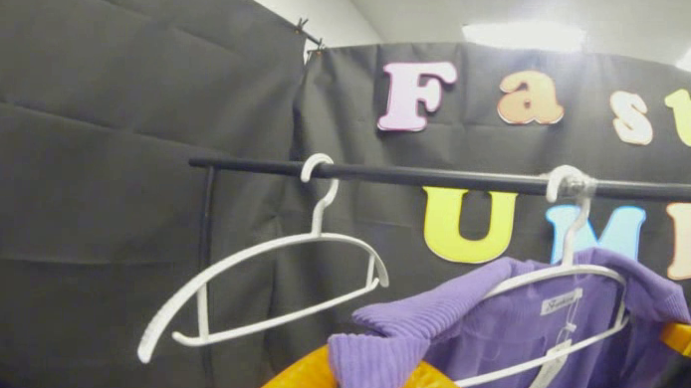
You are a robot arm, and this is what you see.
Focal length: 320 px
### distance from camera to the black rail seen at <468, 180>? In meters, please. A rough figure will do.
0.29 meters.

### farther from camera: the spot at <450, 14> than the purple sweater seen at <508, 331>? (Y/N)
Y.

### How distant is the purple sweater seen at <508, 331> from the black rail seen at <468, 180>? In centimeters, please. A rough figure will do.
16 centimeters.

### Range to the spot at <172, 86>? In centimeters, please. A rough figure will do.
83 centimeters.

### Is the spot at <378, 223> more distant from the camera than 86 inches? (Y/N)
N.

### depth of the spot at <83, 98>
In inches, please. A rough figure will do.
23 inches.

